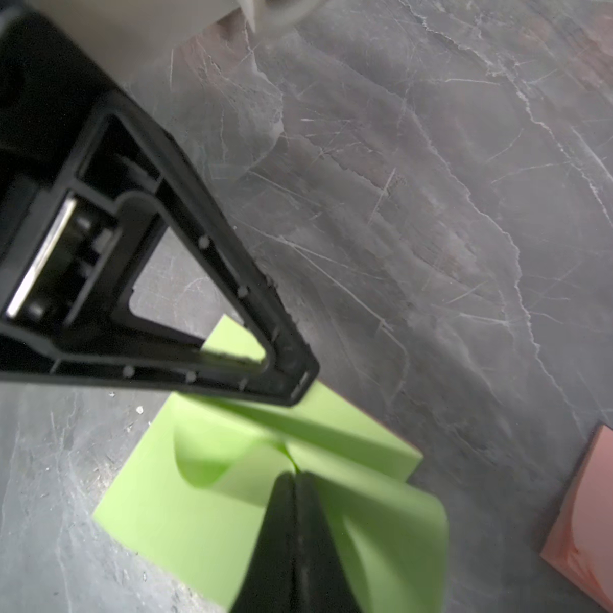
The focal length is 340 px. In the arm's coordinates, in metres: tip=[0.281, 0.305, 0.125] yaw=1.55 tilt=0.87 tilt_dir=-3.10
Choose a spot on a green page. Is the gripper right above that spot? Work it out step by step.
Green page: pixel (307, 437)
Spot straight below the gripper: (299, 474)
Offset right in the picture ~ 0.006 m
Offset up in the picture ~ 0.014 m
Picture right, in the arm's axes = (cos(yaw), sin(yaw)) = (cos(1.55), sin(1.55)) = (0.021, 1.000)
Picture up, in the arm's axes = (-sin(yaw), cos(yaw)) = (-1.000, 0.021)
Move = offset right * picture right + offset up * picture up = 0.006 * (0.021, 1.000) + 0.014 * (-1.000, 0.021) = (-0.014, 0.006) m
New position = tip + move = (0.281, 0.305) + (-0.014, 0.006) = (0.267, 0.311) m
Length of the move = sqrt((-0.014)**2 + 0.006**2) = 0.015 m
Lined up (within 0.02 m)? 0.015 < 0.02, so yes
